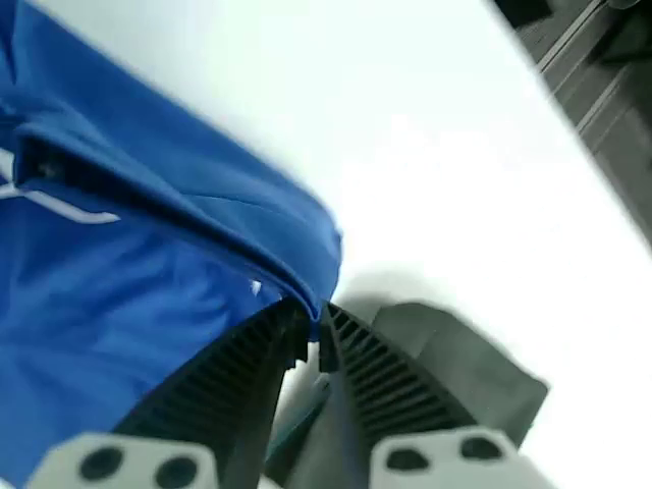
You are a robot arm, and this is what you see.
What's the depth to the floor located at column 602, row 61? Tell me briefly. The depth is 140.0 centimetres.
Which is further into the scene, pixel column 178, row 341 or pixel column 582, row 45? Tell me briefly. Probably pixel column 582, row 45.
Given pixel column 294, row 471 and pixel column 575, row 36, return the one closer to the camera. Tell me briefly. Pixel column 294, row 471, I think.
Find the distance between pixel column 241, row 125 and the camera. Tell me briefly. Somewhere near 28.2 centimetres.
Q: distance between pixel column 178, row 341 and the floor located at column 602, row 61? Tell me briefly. I'd say 157.6 centimetres.
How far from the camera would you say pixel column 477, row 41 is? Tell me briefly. It's roughly 34.9 centimetres from the lens.
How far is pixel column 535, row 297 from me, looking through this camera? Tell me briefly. Estimated at 37.7 centimetres.
